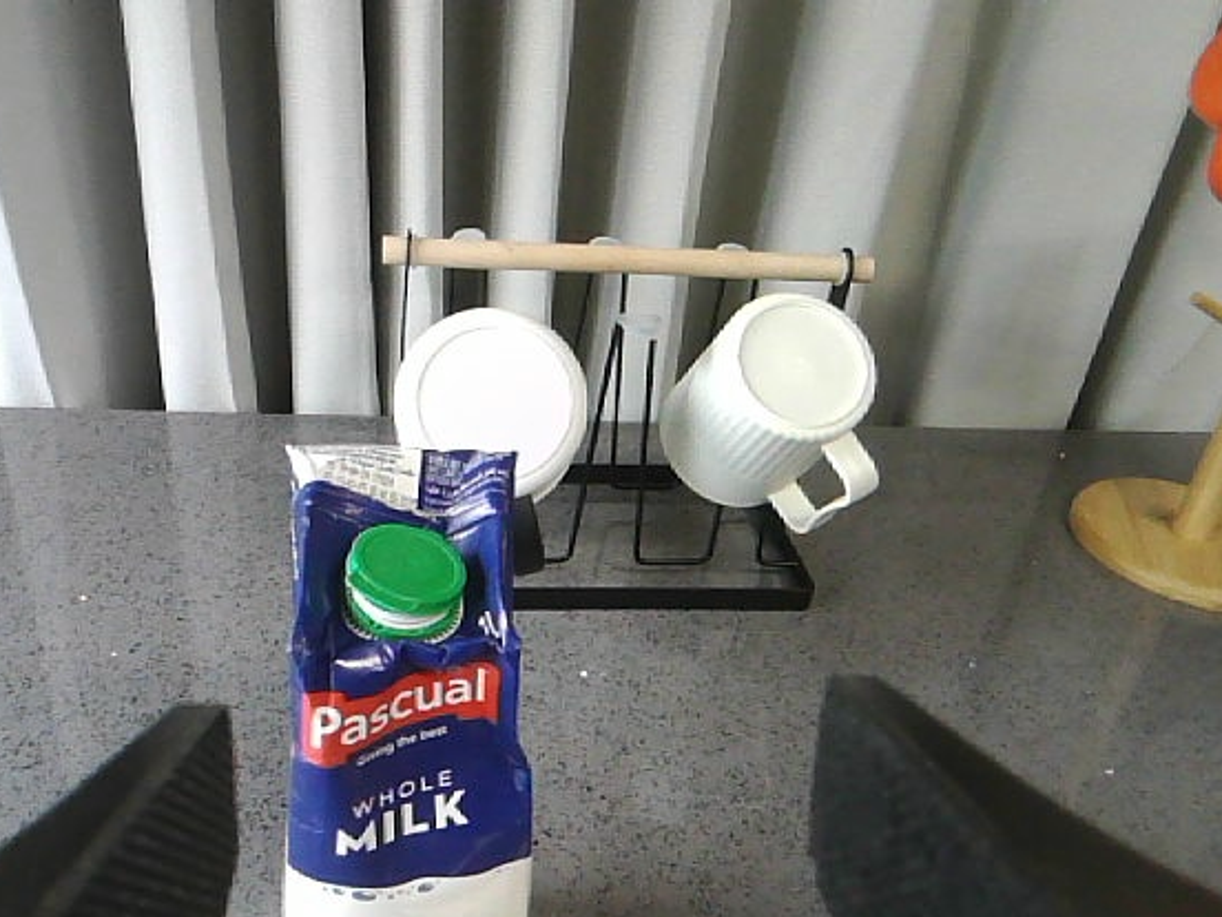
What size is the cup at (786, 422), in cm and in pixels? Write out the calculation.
True size ≈ 11.3 cm
Endpoints: (720, 504), (860, 332)
Apparent size = √((860 - 720)² + (504 - 332)²) = 222 px
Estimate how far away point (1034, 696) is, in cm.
54.6
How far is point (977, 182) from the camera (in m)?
0.714
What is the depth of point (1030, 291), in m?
0.735
